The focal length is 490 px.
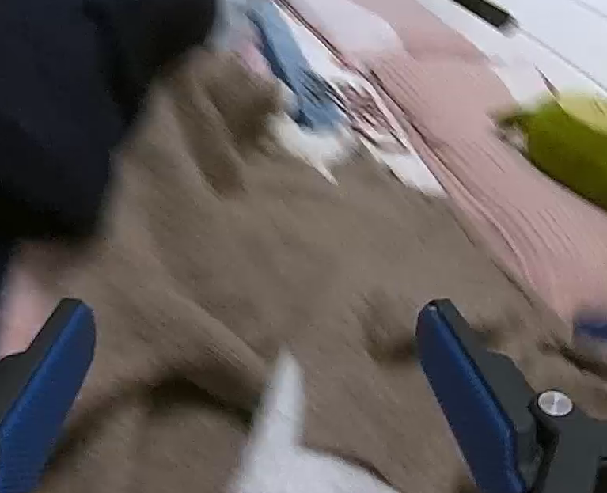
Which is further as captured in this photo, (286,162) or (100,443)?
(286,162)

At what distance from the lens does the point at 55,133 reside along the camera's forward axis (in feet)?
0.650

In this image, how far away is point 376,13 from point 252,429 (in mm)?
1007

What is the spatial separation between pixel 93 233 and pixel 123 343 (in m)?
0.058

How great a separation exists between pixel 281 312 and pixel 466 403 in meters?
0.191

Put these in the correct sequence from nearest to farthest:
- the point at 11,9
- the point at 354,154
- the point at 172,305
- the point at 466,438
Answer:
the point at 466,438 < the point at 172,305 < the point at 11,9 < the point at 354,154

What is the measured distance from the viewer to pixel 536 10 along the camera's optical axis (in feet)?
3.163

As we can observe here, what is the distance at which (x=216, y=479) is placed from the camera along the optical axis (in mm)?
186

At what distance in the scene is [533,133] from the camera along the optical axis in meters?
0.634

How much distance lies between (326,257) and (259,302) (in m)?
0.089

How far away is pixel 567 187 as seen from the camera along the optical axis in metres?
0.602

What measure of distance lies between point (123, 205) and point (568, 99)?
63.9 cm

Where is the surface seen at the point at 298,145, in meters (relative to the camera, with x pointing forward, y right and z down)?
(0.465, -0.004, -0.098)

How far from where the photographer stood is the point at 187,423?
7.79 inches

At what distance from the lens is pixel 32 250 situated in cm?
22.5

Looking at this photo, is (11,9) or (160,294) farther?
(11,9)

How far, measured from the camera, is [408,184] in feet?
1.874

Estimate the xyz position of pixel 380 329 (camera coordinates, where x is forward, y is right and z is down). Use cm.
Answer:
(24.4, 3.9, 4.3)

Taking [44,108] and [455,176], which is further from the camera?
[455,176]

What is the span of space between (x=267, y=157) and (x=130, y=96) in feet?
0.605

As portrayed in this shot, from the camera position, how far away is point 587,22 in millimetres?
847

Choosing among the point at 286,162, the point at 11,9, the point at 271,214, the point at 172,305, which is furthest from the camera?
the point at 286,162

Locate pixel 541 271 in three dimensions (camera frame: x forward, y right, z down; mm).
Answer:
(455, 243, 33)
